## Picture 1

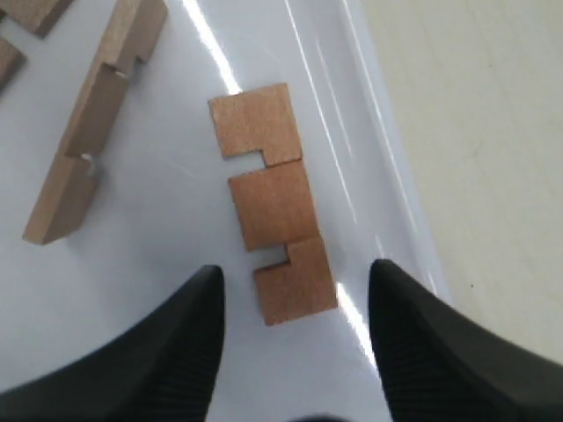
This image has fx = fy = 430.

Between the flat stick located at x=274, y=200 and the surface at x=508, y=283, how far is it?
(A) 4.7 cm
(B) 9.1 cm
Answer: (B) 9.1 cm
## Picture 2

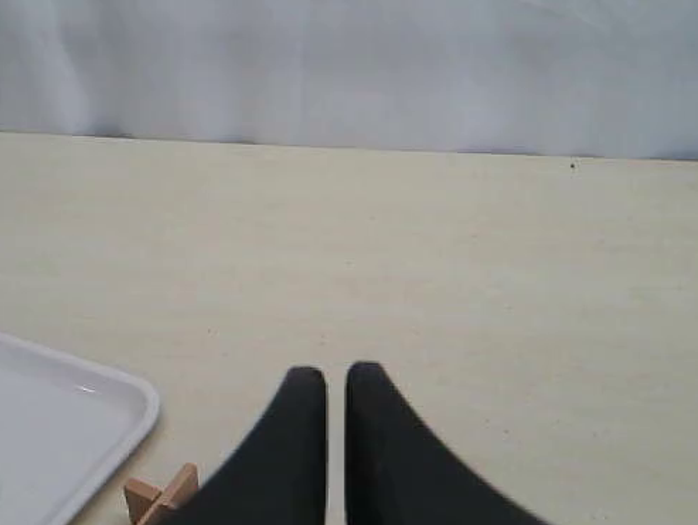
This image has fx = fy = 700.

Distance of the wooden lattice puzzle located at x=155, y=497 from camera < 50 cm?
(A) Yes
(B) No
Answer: (A) Yes
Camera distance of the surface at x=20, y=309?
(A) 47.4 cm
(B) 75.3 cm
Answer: (A) 47.4 cm
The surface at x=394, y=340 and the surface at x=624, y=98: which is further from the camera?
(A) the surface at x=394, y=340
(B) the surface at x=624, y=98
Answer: (B) the surface at x=624, y=98
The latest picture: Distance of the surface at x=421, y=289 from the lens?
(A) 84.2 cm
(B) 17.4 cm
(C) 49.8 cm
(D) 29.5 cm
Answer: (C) 49.8 cm
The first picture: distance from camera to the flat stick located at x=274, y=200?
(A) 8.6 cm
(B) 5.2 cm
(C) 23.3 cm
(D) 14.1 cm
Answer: (D) 14.1 cm
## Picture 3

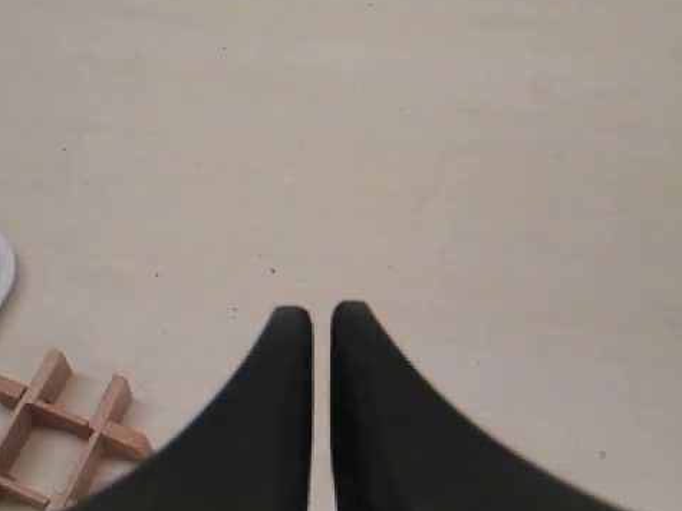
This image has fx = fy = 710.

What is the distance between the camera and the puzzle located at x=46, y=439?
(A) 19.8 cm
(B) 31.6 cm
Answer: (B) 31.6 cm
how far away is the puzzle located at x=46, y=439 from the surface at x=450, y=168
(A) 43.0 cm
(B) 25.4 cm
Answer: (B) 25.4 cm
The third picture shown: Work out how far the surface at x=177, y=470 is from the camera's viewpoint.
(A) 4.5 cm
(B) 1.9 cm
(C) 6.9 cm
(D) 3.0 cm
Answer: (C) 6.9 cm
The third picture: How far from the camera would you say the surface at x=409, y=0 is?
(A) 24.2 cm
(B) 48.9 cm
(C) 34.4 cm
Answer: (B) 48.9 cm
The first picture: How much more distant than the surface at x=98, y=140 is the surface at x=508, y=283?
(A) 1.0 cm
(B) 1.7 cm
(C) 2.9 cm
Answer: (C) 2.9 cm
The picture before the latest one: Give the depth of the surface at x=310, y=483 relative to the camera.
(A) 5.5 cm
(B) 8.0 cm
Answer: (B) 8.0 cm
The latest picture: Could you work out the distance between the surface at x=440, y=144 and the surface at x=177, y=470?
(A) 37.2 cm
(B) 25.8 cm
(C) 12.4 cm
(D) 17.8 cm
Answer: (A) 37.2 cm
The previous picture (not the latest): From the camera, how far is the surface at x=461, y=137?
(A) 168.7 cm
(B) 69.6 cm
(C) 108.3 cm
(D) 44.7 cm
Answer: (B) 69.6 cm
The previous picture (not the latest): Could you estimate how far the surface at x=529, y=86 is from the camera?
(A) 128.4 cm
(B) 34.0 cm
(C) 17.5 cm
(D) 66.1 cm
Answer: (D) 66.1 cm
